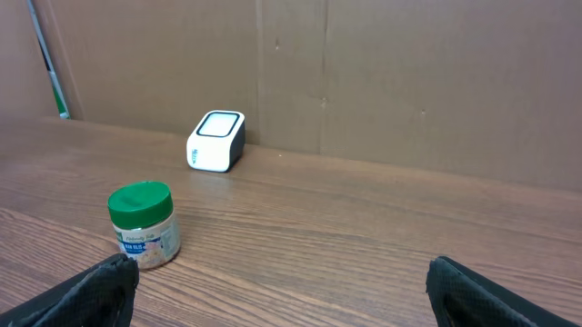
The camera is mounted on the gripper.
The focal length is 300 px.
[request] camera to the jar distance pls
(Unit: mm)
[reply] 317 mm.
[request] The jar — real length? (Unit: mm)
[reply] 98 mm.
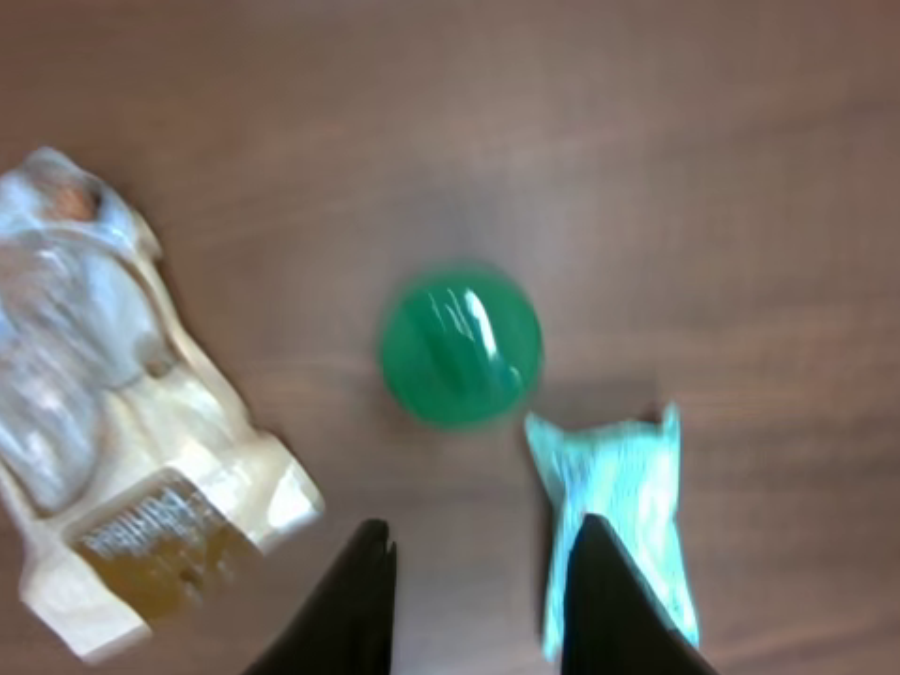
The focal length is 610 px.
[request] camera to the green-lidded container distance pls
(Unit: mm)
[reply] 238 mm.
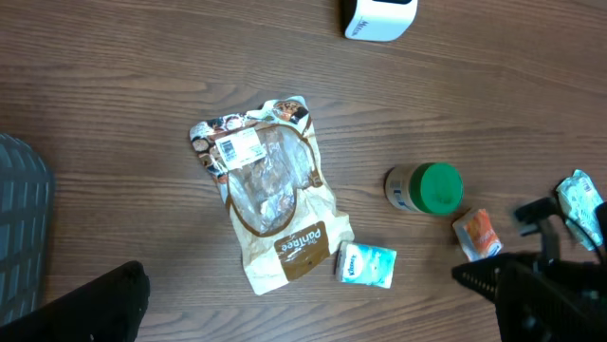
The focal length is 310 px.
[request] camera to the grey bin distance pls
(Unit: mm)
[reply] 253 mm.
